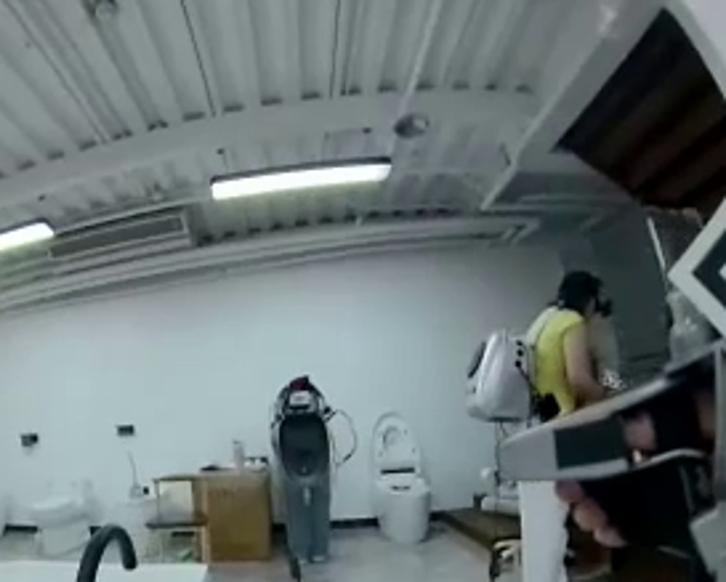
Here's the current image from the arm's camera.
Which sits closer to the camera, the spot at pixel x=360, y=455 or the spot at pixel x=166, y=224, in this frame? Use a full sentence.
From the camera's viewpoint, the closer of the spot at pixel x=360, y=455 and the spot at pixel x=166, y=224 is the spot at pixel x=166, y=224.

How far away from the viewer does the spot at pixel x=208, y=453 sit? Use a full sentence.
From the viewpoint of this photo, the spot at pixel x=208, y=453 is 3.45 meters away.

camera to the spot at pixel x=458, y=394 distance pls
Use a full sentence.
The spot at pixel x=458, y=394 lies at roughly 4.11 meters from the camera.

